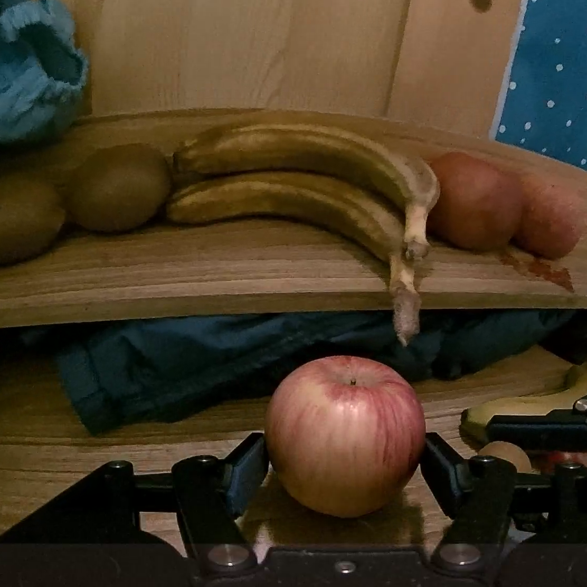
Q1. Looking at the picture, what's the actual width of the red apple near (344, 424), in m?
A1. I'd put it at 0.056 m.

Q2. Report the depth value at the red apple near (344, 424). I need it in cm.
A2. 12.4 cm.

